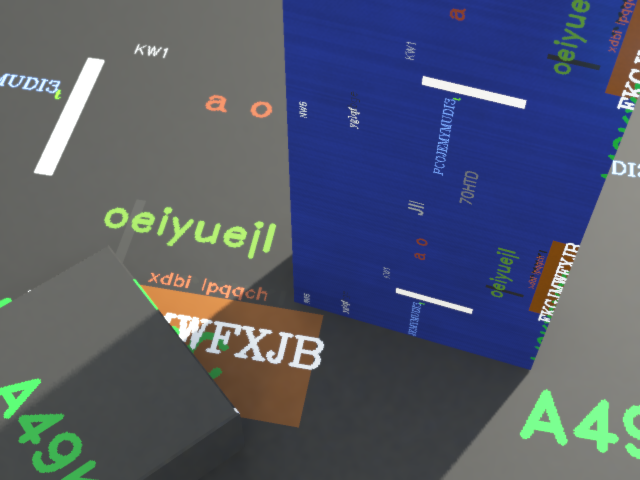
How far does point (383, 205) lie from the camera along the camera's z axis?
28.8 cm

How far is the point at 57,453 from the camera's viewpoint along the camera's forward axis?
11.39 inches

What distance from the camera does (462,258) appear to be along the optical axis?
0.297m

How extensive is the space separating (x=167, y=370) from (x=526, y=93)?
147 mm

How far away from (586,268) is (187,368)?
15.9cm

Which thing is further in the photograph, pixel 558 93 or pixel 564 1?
pixel 558 93

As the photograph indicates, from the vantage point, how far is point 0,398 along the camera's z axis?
0.984 ft

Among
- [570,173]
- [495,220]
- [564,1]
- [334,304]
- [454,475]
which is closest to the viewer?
[564,1]

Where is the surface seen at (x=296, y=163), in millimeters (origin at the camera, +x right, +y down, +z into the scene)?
(-7, -23, 286)

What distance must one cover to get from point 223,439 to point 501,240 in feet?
0.357

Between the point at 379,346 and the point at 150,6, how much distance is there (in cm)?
21.0

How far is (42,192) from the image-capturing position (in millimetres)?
384

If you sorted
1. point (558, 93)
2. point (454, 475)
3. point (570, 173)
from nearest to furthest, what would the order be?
point (558, 93) → point (570, 173) → point (454, 475)

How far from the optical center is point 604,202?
38.1 centimetres

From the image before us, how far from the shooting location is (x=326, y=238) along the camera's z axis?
313 millimetres

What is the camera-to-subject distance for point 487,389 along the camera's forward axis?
0.333 meters

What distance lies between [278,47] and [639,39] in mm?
244

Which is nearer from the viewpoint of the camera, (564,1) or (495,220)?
(564,1)

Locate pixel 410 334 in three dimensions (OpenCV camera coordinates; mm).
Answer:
(33, 34, 344)

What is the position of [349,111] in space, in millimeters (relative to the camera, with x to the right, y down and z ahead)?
(8, -35, 260)

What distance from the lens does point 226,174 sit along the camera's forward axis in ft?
1.277

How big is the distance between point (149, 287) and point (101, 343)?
1.93 inches
